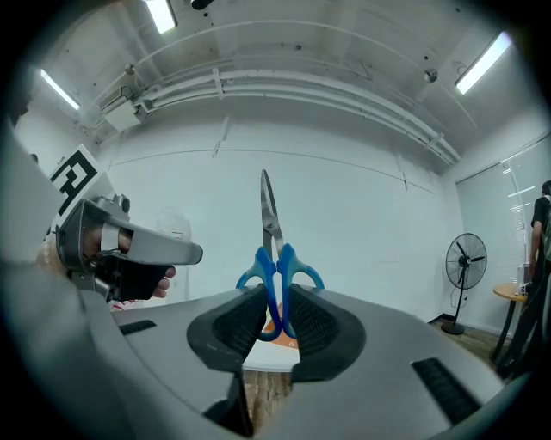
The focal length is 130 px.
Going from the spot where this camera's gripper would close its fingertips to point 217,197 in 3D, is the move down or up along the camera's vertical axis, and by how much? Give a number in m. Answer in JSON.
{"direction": "up", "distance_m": 0.271}

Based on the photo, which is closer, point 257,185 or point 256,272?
point 256,272

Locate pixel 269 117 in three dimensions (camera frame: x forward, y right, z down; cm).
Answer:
(142.9, -9.3, -133.4)

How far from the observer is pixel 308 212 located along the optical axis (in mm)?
1167

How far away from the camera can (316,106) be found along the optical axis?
1525 mm

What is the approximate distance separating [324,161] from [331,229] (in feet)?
2.416

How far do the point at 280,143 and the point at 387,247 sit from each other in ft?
5.290

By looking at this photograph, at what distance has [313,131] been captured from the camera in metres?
1.392

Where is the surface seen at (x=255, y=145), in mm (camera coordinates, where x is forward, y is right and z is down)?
(1315, -242, -823)

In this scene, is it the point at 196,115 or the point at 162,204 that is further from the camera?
the point at 196,115

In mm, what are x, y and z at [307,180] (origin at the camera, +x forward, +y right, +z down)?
(1236, 303, -385)

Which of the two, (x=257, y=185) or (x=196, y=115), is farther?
(x=196, y=115)

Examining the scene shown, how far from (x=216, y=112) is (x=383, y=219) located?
100.65 inches

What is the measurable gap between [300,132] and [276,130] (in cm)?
29.1

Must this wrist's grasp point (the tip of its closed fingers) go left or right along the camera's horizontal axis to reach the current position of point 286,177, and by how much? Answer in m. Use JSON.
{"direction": "right", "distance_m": 0.097}

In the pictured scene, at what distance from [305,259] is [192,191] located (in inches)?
50.63

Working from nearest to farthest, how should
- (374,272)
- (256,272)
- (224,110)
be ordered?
(256,272), (374,272), (224,110)

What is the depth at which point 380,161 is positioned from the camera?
53.05 inches

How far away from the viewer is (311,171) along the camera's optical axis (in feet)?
4.136

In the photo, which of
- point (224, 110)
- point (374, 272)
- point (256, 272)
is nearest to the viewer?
point (256, 272)

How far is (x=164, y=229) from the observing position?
893mm

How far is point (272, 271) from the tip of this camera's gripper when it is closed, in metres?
0.008

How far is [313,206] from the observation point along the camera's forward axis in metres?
1.180

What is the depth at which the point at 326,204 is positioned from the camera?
1188 mm

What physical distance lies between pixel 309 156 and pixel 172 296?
183.5cm

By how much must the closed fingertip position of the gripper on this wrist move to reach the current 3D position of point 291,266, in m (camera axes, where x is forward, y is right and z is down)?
(0.002, 0.019, -0.012)

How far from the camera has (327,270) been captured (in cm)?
105.4
